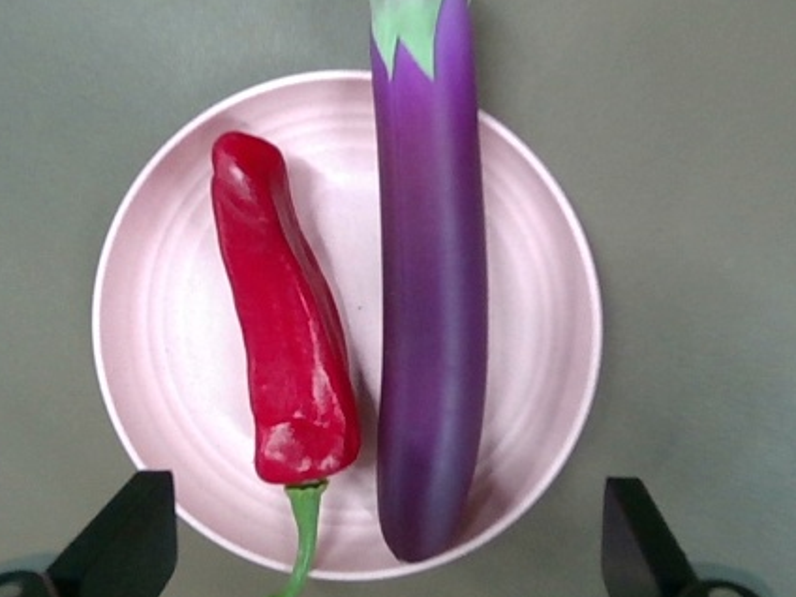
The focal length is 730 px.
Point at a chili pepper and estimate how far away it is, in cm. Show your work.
Location: (280, 327)
Endpoints: (265, 141), (314, 557)
Apparent size = √((314 - 265)² + (557 - 141)²) = 419 px
True size ≈ 16.2 cm
Distance = focal length × true size / apparent size = 730 × 16.2 / 419 = 28.2 cm
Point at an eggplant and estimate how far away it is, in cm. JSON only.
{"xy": [430, 290], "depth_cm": 25.2}
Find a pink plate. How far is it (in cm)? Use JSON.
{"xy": [166, 327], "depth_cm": 30.3}
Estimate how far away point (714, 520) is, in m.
0.304
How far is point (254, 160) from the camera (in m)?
0.263
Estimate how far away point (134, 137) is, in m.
0.310
